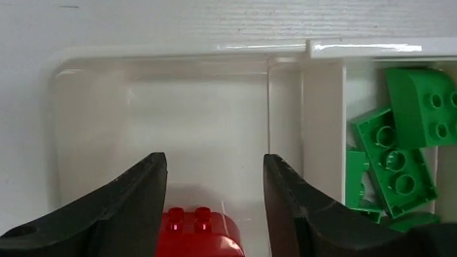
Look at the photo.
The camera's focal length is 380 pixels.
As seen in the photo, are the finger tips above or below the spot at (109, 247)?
Above
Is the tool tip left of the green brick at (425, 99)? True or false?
True
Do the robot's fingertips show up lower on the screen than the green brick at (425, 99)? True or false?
True
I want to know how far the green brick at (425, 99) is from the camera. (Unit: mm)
~199 millimetres
